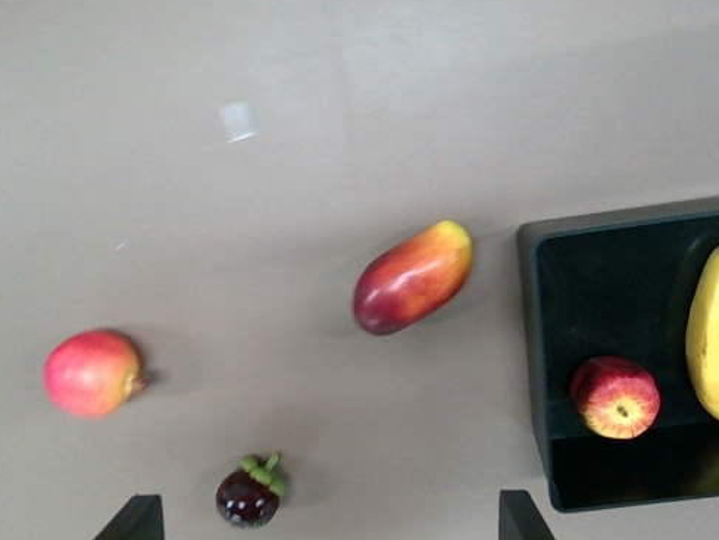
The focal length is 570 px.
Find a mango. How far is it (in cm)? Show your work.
Pixel: (410, 277)
Endpoints: (355, 316), (472, 242)
Span in the image = √((472 - 355)² + (316 - 242)²) = 138 px
Actual span ≈ 11.7 cm
Distance = focal length · actual span / span in the image = 570 · 11.7 / 138 = 48.3 cm
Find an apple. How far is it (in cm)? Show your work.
Pixel: (615, 398)
Endpoints: (571, 398), (660, 398)
Span in the image = 660 - 571 = 89 px
Actual span ≈ 7.4 cm
Distance = focal length · actual span / span in the image = 570 · 7.4 / 89 = 47.4 cm
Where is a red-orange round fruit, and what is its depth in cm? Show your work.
Pixel: (91, 371)
Endpoints: (75, 335), (113, 411)
Span in the image = √((113 - 75)² + (411 - 335)²) = 85 px
Actual span ≈ 7.7 cm
Distance = focal length · actual span / span in the image = 570 · 7.7 / 85 = 51.6 cm
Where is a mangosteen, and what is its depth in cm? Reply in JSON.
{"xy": [249, 490], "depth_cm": 54.2}
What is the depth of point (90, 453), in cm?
59.4
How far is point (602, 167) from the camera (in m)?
0.49
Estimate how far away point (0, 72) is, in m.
0.49
